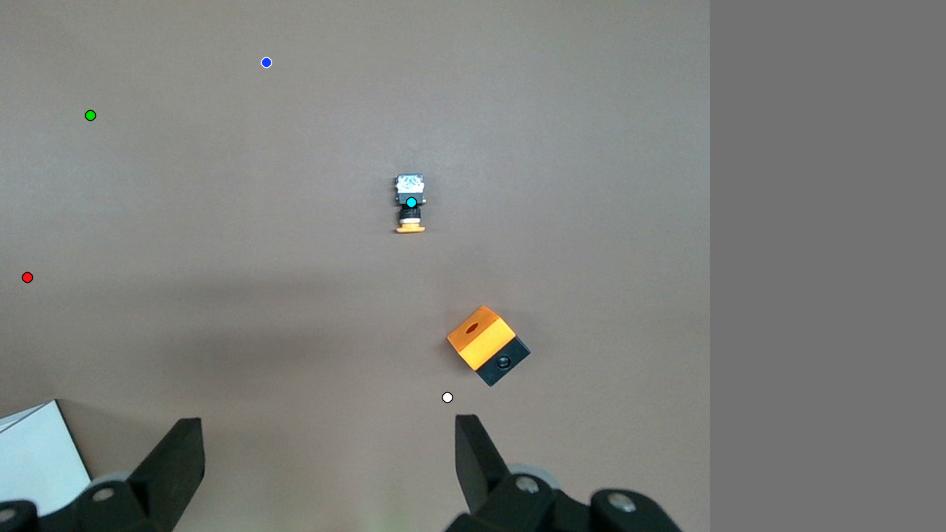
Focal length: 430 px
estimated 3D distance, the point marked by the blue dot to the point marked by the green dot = 25.2 centimetres
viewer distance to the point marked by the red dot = 60.9 centimetres
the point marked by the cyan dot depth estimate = 57.2 centimetres
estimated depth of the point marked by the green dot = 58.0 centimetres
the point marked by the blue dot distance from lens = 57.2 centimetres
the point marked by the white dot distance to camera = 63.8 centimetres
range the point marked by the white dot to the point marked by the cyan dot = 29.5 centimetres
